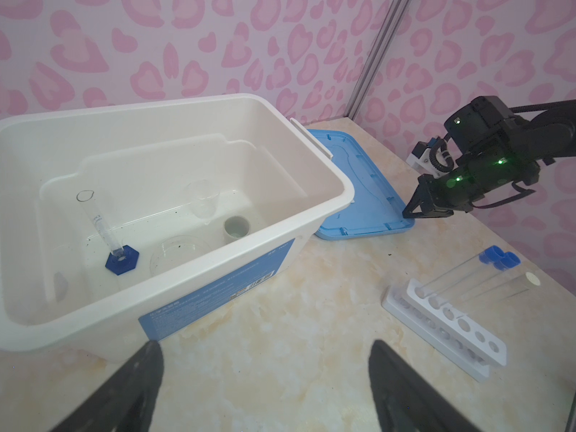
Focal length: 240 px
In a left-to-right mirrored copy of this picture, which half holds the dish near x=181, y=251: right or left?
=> Right
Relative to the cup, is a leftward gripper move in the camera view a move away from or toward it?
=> Toward
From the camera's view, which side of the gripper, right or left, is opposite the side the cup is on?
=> Right
